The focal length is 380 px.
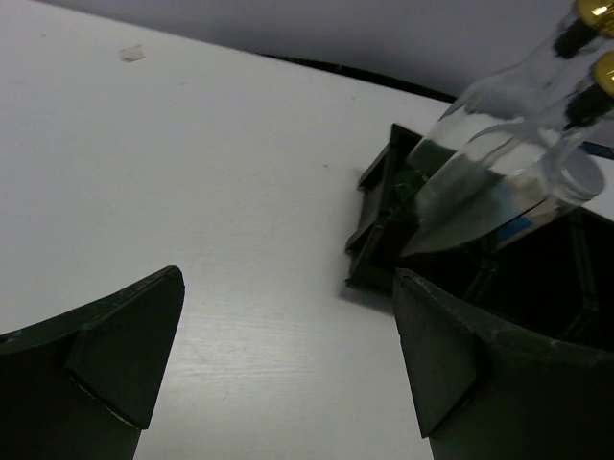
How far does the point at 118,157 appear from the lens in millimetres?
378

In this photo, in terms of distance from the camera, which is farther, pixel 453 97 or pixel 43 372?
pixel 453 97

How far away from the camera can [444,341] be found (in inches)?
3.77

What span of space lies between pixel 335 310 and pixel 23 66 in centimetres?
41.2

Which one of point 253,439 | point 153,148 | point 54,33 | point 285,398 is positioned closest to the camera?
point 253,439

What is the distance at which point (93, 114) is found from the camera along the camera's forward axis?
15.40 inches

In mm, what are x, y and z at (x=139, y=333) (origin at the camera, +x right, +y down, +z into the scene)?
(-47, 29, 109)

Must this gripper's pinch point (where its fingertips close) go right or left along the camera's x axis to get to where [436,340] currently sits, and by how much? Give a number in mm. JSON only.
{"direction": "right", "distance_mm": 42}

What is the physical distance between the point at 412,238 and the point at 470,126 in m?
0.110

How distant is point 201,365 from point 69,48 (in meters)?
0.380

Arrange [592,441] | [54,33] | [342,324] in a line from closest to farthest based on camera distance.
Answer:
[592,441] → [342,324] → [54,33]

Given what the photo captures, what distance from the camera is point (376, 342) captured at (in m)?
0.373

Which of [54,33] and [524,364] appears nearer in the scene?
[524,364]

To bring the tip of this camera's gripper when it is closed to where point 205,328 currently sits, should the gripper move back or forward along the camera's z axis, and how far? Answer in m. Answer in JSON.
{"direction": "forward", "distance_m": 0.181}

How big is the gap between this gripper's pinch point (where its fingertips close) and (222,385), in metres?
0.207

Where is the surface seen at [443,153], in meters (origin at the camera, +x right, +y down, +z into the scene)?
(0.134, -0.074, 0.348)

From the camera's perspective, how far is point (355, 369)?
1.161ft

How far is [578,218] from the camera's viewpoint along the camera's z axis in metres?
0.434

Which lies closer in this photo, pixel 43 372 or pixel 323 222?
pixel 43 372

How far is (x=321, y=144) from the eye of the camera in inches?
18.49

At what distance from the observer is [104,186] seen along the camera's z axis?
14.16 inches

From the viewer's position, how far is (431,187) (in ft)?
1.055

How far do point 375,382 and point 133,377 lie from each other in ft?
0.961

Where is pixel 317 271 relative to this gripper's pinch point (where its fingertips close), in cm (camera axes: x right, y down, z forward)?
(2.3, 2.3, 23.9)

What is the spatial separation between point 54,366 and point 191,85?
0.436 meters

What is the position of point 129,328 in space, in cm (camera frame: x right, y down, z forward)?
(-4.7, 2.6, 10.3)

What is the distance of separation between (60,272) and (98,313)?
0.268m
